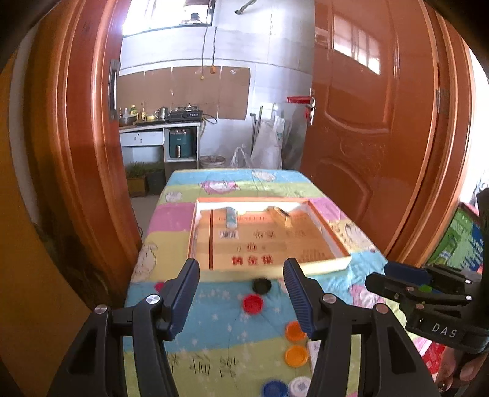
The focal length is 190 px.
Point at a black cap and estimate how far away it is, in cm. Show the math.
Pixel: (262, 285)
Edge pixels: (251, 286), (271, 286)
Span in pixels = 271 - 251 = 20 px
Actual span ≈ 3.1 cm
Distance from the camera = focal length * actual span / span in pixels = 190 * 3.1 / 20 = 29.4 cm
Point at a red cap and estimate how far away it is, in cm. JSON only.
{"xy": [253, 304], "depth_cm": 25.4}
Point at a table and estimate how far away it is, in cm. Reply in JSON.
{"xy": [214, 360], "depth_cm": 17.9}
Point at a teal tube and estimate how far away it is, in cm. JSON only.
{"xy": [231, 216], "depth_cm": 42.7}
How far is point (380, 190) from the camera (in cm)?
59.6
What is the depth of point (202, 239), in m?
0.362
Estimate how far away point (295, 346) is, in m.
0.193
